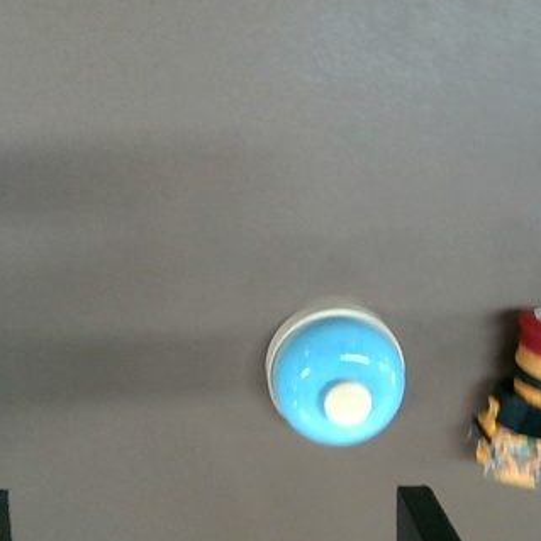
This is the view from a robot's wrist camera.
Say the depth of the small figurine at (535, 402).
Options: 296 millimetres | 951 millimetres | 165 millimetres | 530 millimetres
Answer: 296 millimetres
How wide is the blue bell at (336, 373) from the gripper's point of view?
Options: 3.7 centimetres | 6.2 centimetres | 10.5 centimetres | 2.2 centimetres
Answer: 6.2 centimetres
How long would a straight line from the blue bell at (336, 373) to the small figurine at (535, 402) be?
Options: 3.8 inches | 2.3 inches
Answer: 3.8 inches
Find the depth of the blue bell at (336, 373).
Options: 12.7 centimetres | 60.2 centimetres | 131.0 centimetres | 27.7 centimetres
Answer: 27.7 centimetres
